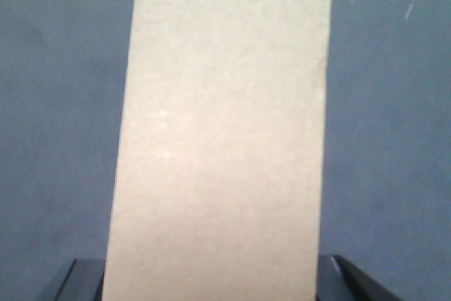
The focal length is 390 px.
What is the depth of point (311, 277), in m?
0.085
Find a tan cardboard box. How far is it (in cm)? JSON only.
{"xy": [218, 181], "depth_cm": 8.7}
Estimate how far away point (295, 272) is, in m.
0.085
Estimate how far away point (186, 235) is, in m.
0.086
